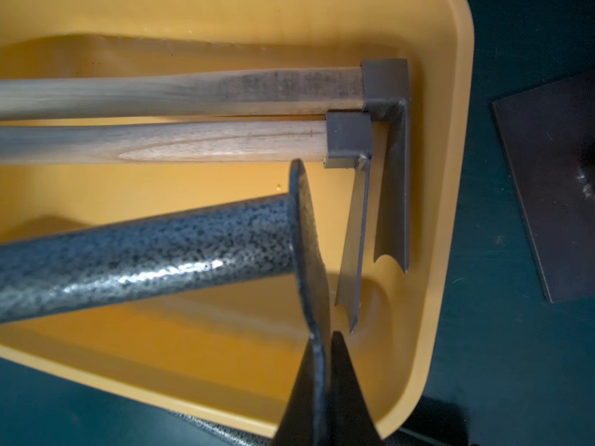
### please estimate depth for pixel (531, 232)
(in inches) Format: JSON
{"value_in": 6.5}

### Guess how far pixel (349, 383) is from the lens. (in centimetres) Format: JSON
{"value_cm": 7.5}

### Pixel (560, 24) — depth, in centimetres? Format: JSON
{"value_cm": 15.8}

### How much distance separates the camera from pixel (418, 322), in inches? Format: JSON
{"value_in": 4.9}

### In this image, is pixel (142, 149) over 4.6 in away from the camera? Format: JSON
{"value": true}

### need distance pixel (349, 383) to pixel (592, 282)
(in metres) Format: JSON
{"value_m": 0.207}

